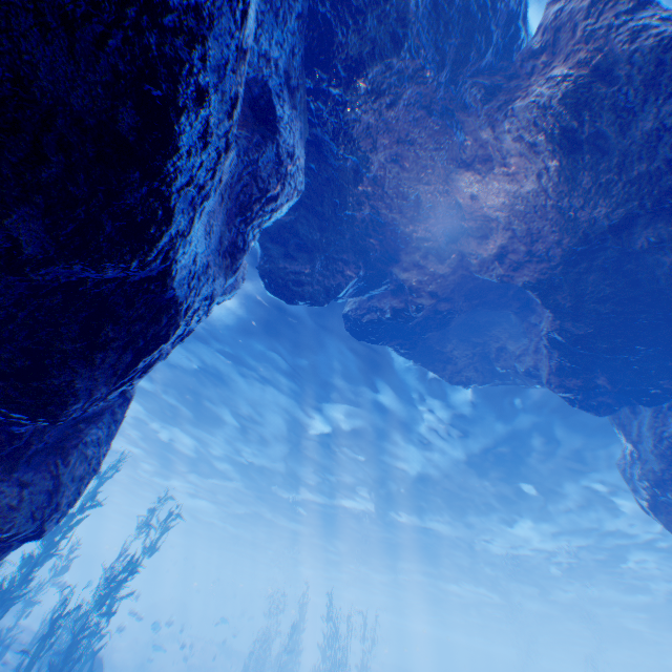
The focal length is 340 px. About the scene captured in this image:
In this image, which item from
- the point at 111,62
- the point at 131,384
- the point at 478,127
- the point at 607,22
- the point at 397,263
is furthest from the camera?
the point at 397,263

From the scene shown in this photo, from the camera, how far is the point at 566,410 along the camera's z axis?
11.9 m

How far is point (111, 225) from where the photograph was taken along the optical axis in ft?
6.47

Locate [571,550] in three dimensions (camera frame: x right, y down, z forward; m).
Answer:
(14.51, 13.22, 20.69)

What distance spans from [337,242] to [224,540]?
165 feet

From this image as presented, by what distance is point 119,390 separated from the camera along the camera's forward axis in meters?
3.15

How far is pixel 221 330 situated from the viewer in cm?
1326

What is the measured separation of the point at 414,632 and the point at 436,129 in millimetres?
91983

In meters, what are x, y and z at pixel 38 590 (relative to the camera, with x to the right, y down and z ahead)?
(-11.58, 9.90, 13.07)

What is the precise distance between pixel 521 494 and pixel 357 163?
18.2 m

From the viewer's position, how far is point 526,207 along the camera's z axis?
16.9 feet

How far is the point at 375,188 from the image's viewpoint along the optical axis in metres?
5.93

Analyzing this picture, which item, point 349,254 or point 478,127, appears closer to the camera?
point 478,127

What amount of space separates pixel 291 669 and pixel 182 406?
2231cm

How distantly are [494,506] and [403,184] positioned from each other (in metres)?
19.4

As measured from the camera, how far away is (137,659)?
28016 millimetres

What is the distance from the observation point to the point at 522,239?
5641mm

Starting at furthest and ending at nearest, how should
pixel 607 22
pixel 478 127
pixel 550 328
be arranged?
1. pixel 550 328
2. pixel 478 127
3. pixel 607 22

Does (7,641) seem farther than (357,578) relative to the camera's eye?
No

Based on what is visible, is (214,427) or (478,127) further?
(214,427)

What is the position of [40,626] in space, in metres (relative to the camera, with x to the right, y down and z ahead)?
(-23.46, 23.05, 26.67)

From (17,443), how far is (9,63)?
9.21 feet

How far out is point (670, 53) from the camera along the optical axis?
349 cm
